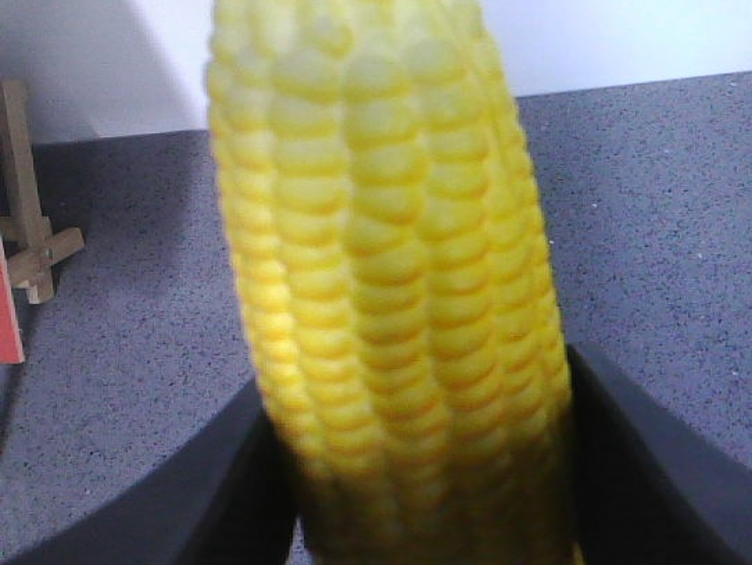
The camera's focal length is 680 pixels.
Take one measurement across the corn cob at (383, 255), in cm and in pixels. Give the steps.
Real size ≈ 4.2 cm
Opposite edges: (236, 280), (544, 228)
Size in the image = √((544 - 236)² + (280 - 228)²) = 312 px
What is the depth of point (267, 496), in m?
0.091
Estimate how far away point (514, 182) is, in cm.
8.7
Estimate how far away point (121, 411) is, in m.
0.476
